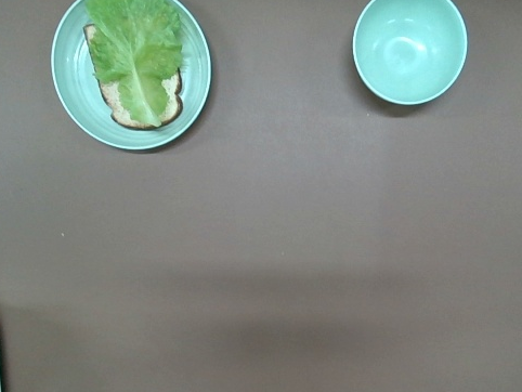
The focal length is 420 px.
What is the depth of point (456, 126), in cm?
55.4
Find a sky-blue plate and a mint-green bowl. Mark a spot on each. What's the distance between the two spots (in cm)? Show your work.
Sky-blue plate: at (72, 63), depth ≈ 53.2 cm
Mint-green bowl: at (410, 36), depth ≈ 53.0 cm
Difference across the image ≈ 43.4 cm
Depth difference = 53.2 - 53.0 = 0.2 cm
Distance = √(difference across the image² + depth difference²) = √(43.4² + 0.2²) = 43.4 cm
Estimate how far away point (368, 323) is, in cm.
59.1
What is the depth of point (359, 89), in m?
0.548
